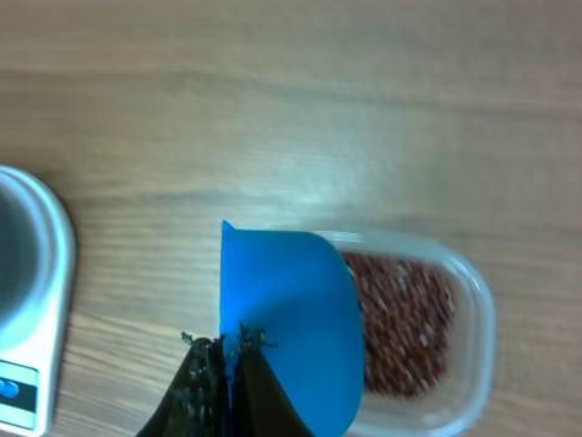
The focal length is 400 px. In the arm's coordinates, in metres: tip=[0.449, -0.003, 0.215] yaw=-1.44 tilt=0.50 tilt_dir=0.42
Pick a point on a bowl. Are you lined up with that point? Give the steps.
Bowl: at (433, 416)
Spot straight below the gripper: (280, 271)
Gap right in the image ≈ 0.094 m
Gap up in the image ≈ -0.079 m
Image right, in the arm's axes = (cos(yaw), sin(yaw)) = (cos(-1.44), sin(-1.44)) = (0.130, -0.991)
Image up, in the arm's axes = (-sin(yaw), cos(yaw)) = (0.991, 0.130)
Move = gap right × image right + gap up × image up = 0.094 × (0.130, -0.991) + (-0.079) × (0.991, 0.130) = (-0.066, -0.103) m
Goal = tip + move = (0.449, -0.003) + (-0.066, -0.103) = (0.383, -0.106) m
Length of the move = √((-0.066)² + (-0.103)²) = 0.122 m
Lined up (within 0.02 m)? 0.122 ≥ 0.02, so no
